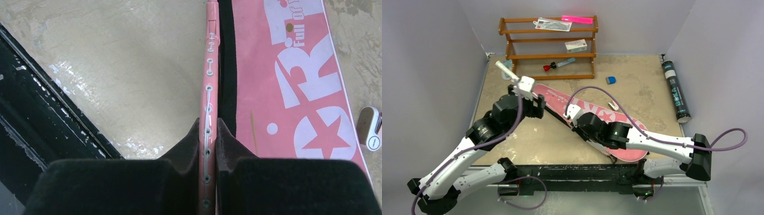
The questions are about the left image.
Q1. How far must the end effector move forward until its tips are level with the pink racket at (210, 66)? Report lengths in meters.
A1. 0.008 m or so.

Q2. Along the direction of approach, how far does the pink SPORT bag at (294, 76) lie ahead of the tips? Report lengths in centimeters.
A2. Around 12.7 cm forward.

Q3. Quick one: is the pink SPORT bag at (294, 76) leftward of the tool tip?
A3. No

